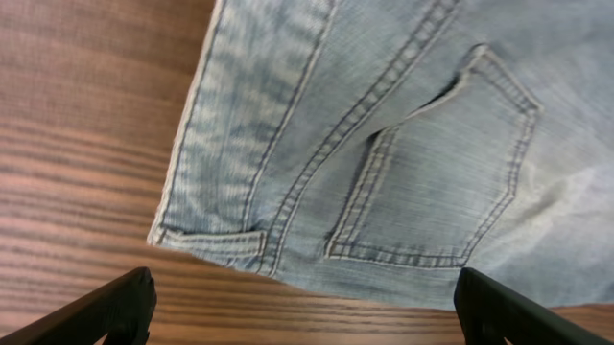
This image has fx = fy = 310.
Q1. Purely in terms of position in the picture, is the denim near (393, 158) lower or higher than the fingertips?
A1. higher

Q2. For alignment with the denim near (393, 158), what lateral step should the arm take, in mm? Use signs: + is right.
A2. 47

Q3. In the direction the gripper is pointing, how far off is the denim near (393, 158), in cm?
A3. 8.5

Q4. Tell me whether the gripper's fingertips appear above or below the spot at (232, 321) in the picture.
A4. above

